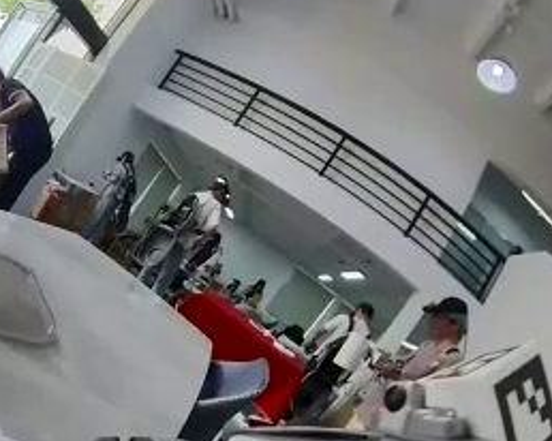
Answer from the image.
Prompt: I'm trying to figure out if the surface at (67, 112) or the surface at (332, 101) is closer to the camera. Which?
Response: surface at (67, 112)

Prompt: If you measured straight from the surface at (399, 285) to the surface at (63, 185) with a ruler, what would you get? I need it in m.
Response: 5.05

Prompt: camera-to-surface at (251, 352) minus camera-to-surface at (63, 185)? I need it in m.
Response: -1.84

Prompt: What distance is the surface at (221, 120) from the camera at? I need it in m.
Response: 4.95

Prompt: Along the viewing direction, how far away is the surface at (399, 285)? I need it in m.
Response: 5.19

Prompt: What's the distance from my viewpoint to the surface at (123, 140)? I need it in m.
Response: 5.03

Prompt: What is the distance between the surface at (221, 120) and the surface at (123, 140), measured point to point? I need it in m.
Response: 1.70

